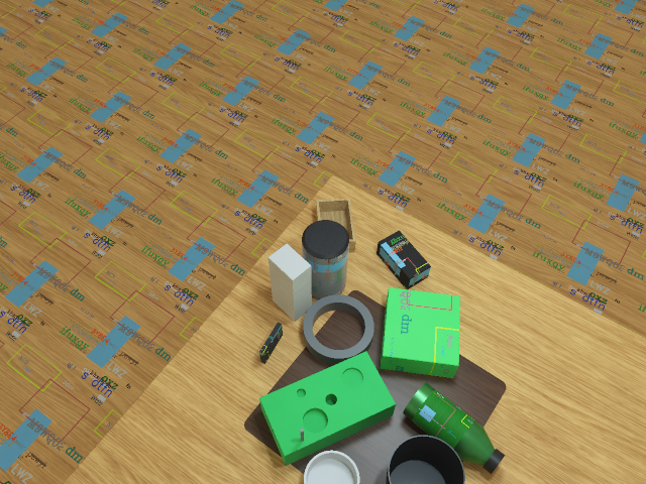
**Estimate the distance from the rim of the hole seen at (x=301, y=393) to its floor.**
Approx. 0.6 cm.

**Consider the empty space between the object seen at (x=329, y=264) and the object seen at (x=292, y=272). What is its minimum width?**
Approx. 1.2 cm.

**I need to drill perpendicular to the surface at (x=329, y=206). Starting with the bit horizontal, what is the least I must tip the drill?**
Approx. 3°.

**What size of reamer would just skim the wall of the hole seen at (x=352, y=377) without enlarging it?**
Approx. 2.9 cm.

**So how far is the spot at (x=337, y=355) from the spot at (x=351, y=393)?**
Approx. 6.8 cm.

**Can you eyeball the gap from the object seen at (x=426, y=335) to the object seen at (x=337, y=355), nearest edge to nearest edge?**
Approx. 1.4 cm.

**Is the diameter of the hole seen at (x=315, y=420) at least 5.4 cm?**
Nope.

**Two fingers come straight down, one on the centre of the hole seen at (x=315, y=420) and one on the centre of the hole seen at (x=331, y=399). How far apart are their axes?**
Approx. 3.5 cm.

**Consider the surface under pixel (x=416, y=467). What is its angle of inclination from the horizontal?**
Approx. 0°.

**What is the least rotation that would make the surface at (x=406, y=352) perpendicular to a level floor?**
Approx. 90°.

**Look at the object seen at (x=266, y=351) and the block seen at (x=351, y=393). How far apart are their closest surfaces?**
Approx. 5.9 cm.

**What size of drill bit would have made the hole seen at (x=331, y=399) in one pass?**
Approx. 1.5 cm.

